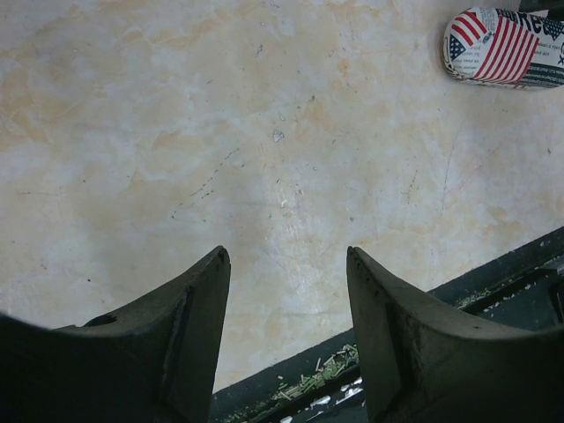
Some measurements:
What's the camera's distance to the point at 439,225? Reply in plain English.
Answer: 31.6 cm from the camera.
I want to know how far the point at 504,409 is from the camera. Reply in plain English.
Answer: Approximately 4.6 cm.
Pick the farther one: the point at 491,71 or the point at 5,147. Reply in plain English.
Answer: The point at 491,71 is more distant.
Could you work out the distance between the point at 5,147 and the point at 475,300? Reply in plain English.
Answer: About 40.3 cm, straight-line.
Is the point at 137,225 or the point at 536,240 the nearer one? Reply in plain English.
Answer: I'd say the point at 137,225.
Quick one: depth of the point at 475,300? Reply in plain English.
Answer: Somewhere near 34.3 cm.
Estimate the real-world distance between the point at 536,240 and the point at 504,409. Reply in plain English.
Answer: It comes to 39.9 cm.
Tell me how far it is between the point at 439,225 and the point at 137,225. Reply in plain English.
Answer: Looks like 25.5 cm.
